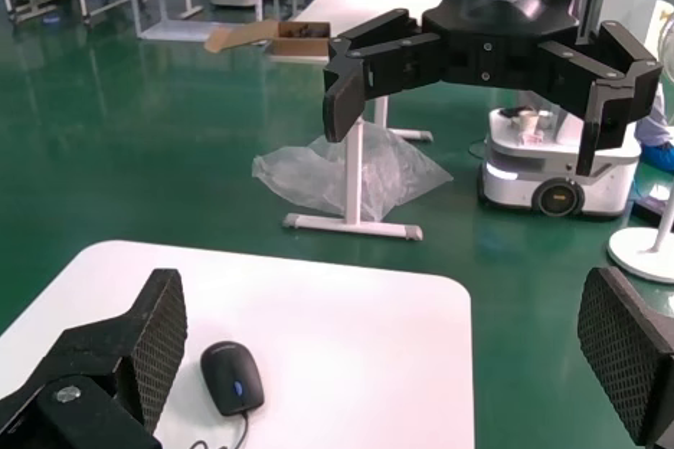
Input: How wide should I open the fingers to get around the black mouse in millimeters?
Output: approximately 55 millimeters
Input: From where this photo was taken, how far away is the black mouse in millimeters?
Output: approximately 659 millimeters
